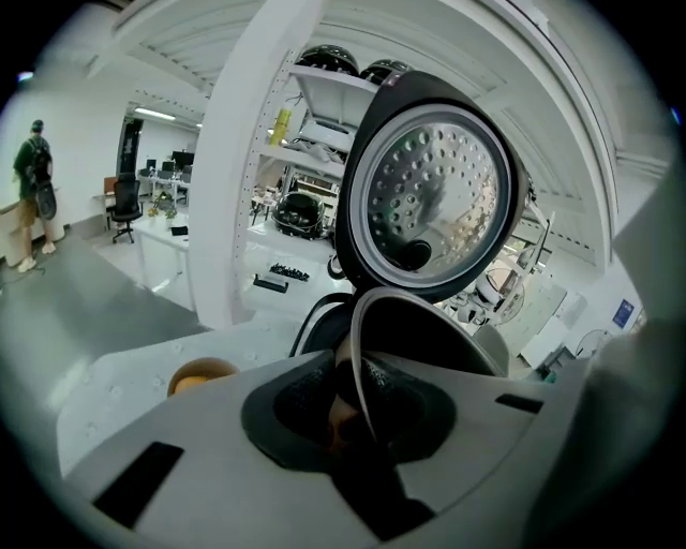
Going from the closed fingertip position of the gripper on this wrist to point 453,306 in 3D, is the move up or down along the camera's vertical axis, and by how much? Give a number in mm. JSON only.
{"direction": "down", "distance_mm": 167}

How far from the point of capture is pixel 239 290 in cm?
89.3

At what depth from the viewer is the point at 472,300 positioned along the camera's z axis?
3.363 feet

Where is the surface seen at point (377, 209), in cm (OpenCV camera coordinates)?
(4.1, -7.2, 17.3)

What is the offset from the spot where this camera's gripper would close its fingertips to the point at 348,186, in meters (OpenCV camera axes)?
(-0.001, -0.139, 0.037)

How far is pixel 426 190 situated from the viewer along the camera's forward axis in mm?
153

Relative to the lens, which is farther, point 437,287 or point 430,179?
point 437,287

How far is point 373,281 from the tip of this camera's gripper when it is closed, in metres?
0.113

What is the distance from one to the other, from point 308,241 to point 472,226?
84.8 centimetres

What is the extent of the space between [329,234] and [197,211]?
749 mm

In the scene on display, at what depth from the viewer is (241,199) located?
2.232 feet

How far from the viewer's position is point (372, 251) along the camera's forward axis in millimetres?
195

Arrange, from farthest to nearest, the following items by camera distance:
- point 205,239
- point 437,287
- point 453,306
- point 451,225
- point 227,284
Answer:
point 453,306, point 227,284, point 205,239, point 437,287, point 451,225

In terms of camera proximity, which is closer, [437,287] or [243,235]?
[437,287]

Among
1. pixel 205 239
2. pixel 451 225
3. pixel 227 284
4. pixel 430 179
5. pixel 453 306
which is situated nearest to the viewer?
pixel 430 179

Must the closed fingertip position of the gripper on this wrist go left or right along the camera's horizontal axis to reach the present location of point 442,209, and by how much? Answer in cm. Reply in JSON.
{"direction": "right", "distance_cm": 11.0}

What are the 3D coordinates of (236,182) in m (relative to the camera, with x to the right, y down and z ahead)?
(-0.492, -0.424, 0.620)

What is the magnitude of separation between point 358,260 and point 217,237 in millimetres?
825

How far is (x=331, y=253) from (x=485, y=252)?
2.451 feet

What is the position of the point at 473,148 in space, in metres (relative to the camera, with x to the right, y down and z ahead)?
(0.155, -0.148, 0.131)

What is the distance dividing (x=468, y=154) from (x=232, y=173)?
0.840 metres

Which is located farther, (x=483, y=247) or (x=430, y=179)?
(x=483, y=247)

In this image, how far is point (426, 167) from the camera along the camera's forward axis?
0.141m

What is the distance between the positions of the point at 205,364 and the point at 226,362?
0.117ft

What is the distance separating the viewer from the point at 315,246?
3.000 feet

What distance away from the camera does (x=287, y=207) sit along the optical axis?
859mm

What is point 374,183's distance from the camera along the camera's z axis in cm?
15.4
